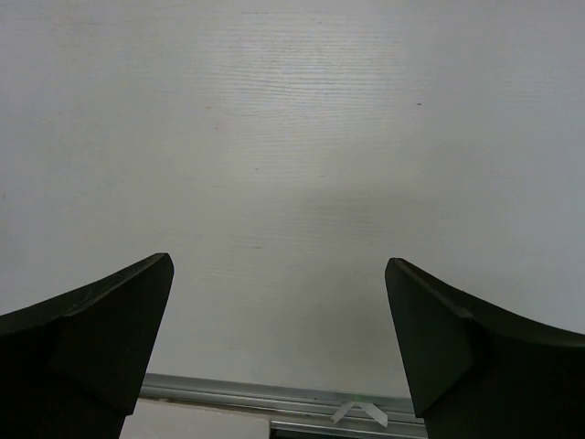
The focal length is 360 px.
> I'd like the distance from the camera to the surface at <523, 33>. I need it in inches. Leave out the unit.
12.2
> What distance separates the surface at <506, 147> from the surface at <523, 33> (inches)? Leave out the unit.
3.9
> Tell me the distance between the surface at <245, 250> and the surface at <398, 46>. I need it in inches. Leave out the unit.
9.7
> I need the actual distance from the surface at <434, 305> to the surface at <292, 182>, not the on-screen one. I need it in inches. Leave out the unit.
10.7
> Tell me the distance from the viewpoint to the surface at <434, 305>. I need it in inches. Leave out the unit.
3.9
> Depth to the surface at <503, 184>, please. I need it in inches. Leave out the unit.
13.0
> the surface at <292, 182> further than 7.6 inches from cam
Yes
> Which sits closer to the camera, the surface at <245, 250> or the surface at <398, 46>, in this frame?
surface at <398, 46>
